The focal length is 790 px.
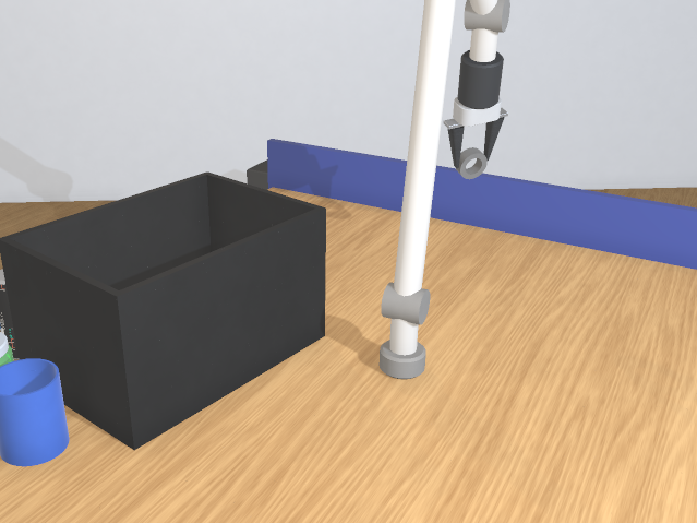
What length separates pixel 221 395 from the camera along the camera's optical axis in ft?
3.639

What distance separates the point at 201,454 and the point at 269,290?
0.253 meters

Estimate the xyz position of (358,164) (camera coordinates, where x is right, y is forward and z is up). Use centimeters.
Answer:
(2.2, 178.8, 21.9)

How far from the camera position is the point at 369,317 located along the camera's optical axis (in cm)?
133.5

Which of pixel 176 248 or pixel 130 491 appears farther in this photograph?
pixel 176 248

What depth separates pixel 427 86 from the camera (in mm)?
1045

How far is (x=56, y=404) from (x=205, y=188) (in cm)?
47.8

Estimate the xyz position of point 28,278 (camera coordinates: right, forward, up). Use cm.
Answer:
(-42.1, 103.2, -2.3)

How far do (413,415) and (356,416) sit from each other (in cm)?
7.9

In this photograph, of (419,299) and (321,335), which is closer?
(419,299)

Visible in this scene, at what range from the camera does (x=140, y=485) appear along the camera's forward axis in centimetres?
94.2

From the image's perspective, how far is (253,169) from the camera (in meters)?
2.788

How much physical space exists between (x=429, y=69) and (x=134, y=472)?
63.2cm

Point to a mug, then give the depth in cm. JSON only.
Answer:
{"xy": [28, 415], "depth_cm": 93.9}

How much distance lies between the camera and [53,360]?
1063 mm

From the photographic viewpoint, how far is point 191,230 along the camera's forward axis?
1.319m

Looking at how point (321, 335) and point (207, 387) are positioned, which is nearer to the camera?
point (207, 387)

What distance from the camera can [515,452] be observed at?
101.9cm
